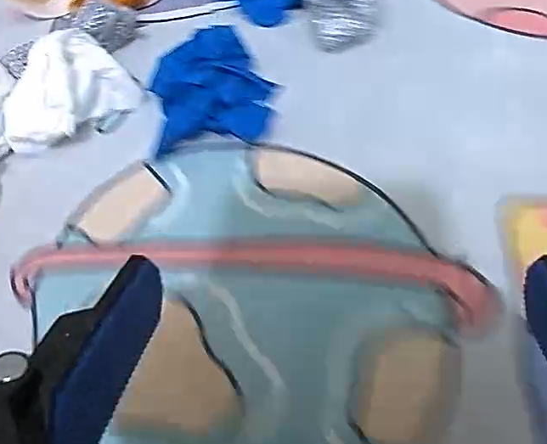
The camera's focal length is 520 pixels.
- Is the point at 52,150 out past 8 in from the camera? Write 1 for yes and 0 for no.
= 1
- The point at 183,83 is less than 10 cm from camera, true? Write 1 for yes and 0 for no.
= 0
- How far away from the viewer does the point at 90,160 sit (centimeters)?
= 26.5
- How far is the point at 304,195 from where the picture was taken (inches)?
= 9.0
